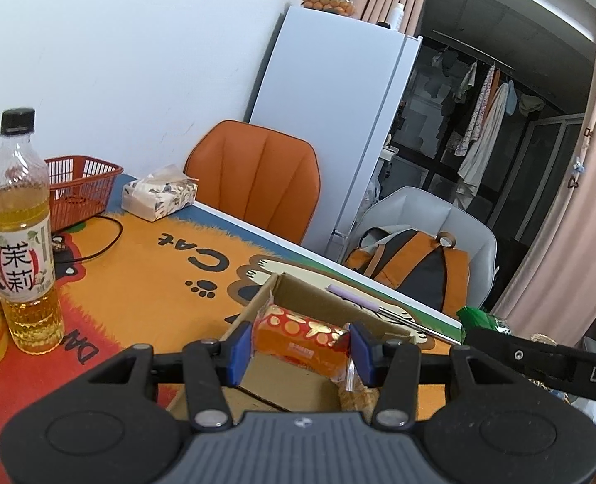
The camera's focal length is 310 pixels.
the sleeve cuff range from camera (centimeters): no sleeve cuff visible
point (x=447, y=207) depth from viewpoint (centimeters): 94.5
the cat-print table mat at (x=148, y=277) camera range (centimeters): 38.3
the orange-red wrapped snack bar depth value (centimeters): 13.9
